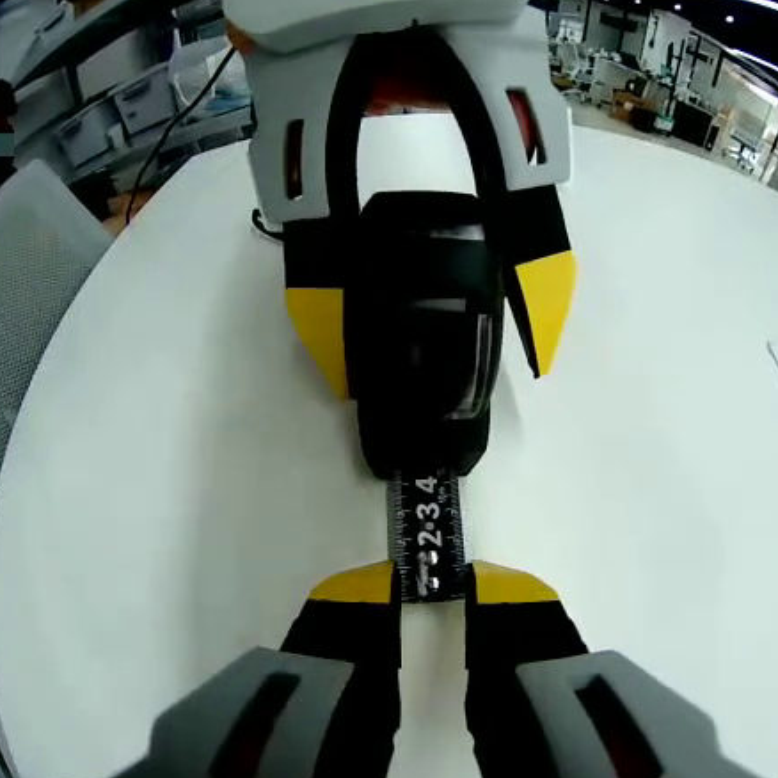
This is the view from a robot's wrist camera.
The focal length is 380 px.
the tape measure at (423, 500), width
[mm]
Probably around 24 mm.

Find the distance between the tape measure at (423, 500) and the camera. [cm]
Approximately 12.5 cm.

